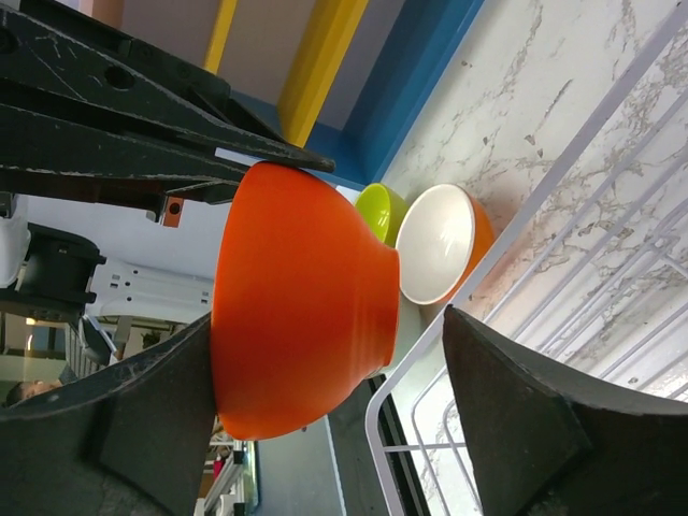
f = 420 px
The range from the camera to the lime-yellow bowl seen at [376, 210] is 0.549 m.
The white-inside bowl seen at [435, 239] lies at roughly 0.446 m from the camera.
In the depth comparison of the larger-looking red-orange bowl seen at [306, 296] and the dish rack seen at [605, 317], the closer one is the larger-looking red-orange bowl.
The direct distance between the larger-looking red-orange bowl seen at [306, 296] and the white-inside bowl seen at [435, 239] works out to 0.337 m.
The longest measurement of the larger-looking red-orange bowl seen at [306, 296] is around 0.089 m.
